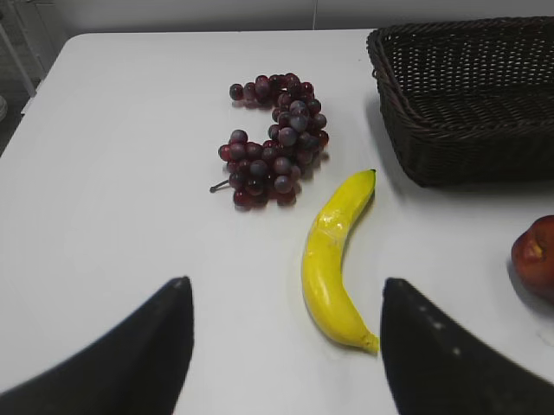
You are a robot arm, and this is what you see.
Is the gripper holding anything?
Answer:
No, the gripper isn't holding or touching anything.
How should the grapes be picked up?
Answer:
Gently, by the stem
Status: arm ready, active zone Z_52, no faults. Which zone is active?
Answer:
Z_52
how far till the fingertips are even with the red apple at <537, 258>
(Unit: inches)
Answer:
8.2 inches
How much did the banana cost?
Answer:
Can't tell from the photo
